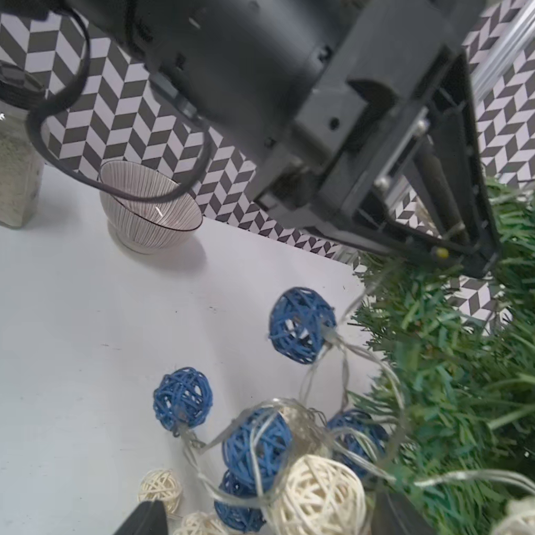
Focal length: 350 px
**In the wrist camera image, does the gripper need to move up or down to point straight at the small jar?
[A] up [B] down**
A

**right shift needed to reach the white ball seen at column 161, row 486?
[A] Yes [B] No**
B

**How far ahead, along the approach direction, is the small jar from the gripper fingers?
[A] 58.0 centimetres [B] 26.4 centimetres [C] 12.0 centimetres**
B

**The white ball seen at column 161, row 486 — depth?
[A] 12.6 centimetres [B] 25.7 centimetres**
B

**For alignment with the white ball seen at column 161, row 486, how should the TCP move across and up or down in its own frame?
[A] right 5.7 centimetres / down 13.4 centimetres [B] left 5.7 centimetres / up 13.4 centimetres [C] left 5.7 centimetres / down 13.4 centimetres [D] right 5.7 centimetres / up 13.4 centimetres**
C

